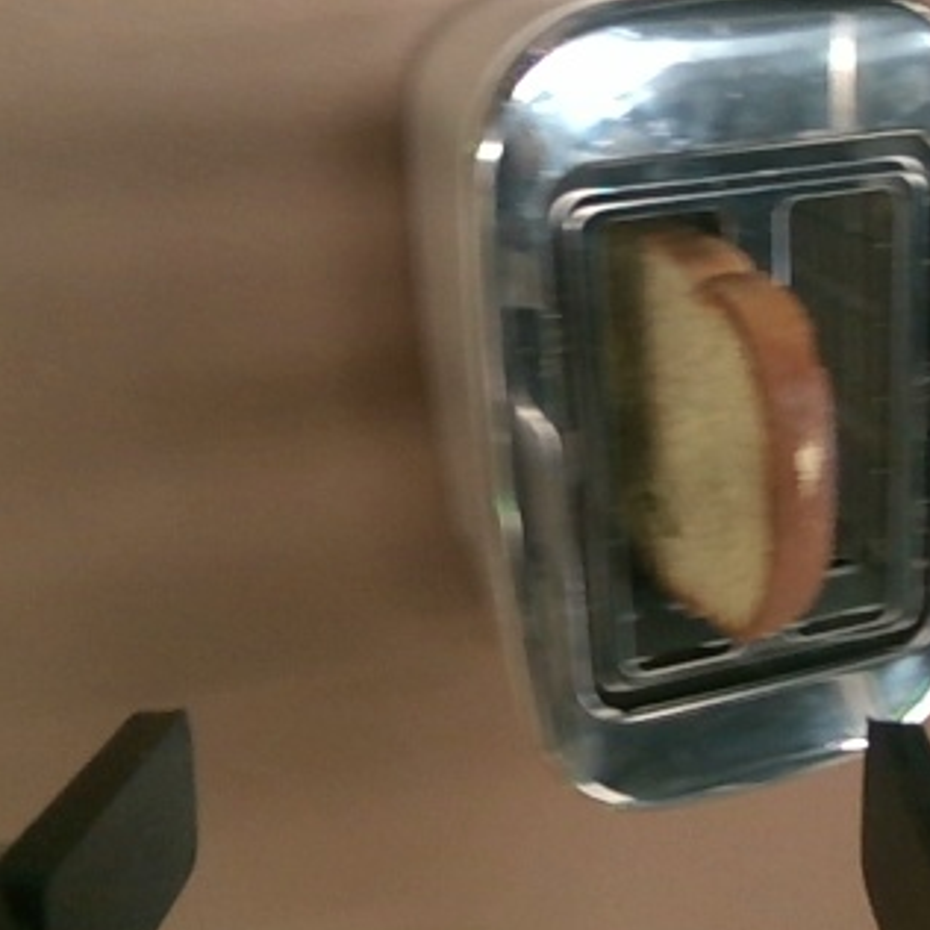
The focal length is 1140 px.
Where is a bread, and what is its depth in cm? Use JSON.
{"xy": [722, 431], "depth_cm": 28.9}
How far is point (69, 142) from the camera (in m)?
0.428
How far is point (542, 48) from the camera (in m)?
0.289
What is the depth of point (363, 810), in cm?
54.0
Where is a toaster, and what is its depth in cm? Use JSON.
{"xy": [740, 95], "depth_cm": 30.0}
